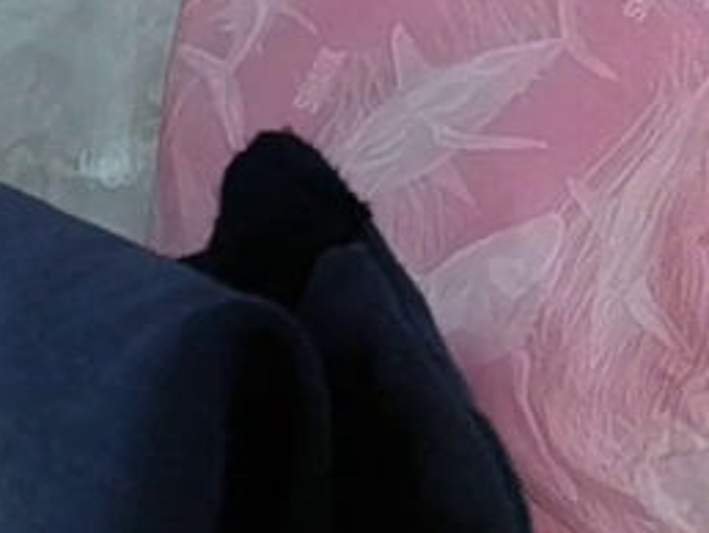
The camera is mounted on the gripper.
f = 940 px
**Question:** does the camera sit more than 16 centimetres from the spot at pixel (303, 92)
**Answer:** yep

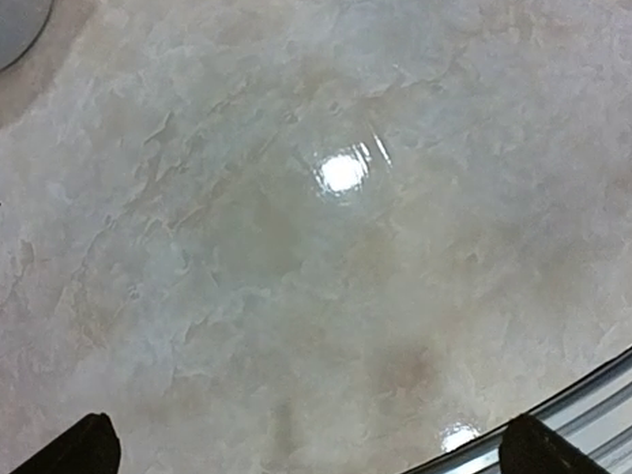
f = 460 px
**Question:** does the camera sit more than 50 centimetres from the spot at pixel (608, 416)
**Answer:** nope

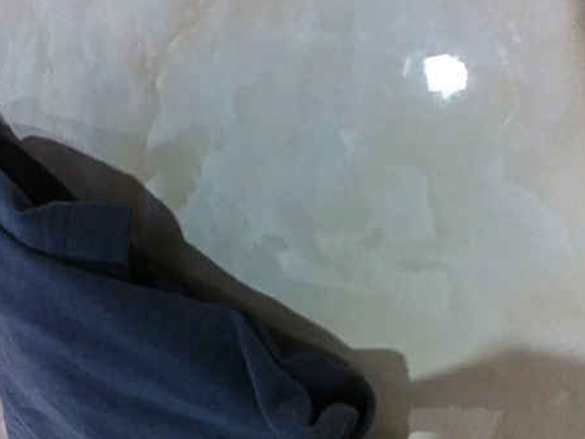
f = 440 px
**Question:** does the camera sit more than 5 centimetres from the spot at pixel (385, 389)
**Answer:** yep

